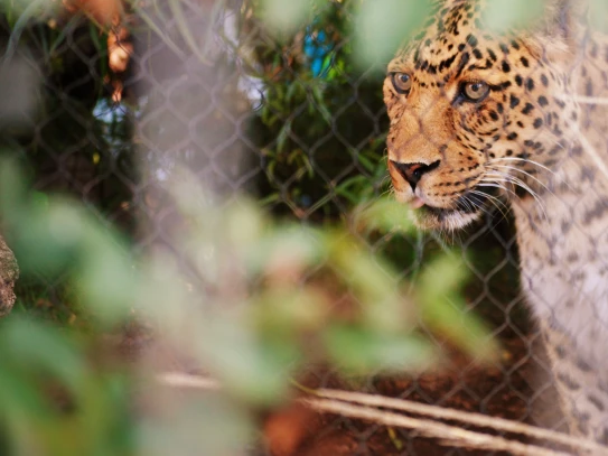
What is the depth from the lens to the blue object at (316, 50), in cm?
567.9
